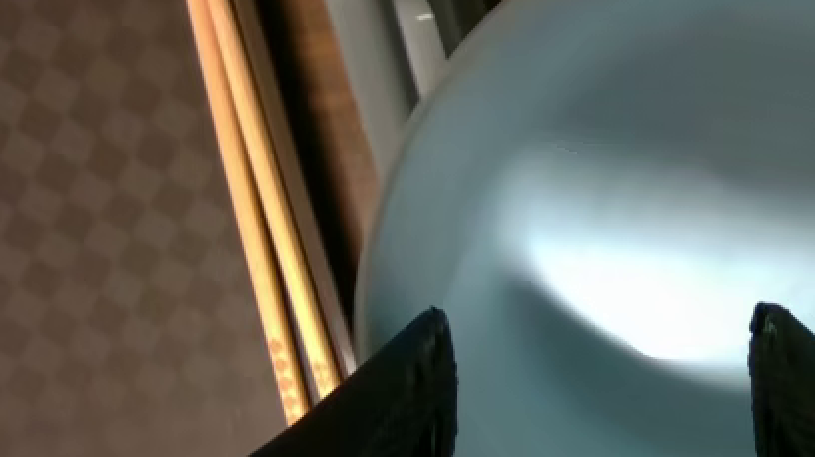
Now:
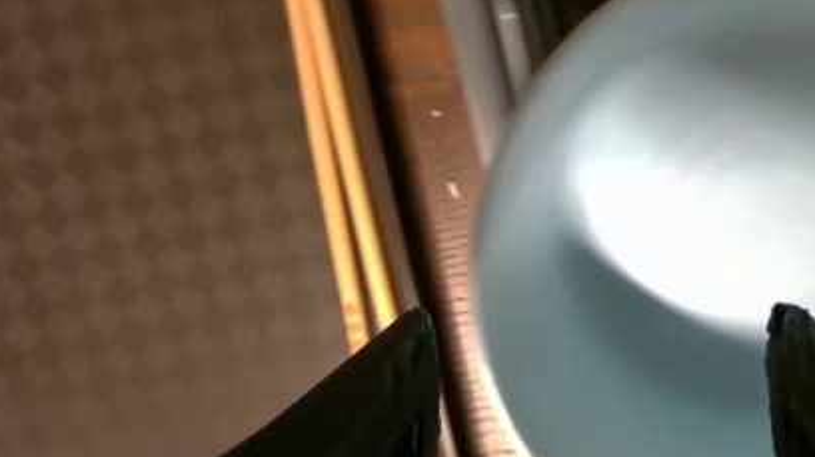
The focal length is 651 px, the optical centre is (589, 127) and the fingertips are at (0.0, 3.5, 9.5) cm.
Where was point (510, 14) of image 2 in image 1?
[425, 15]
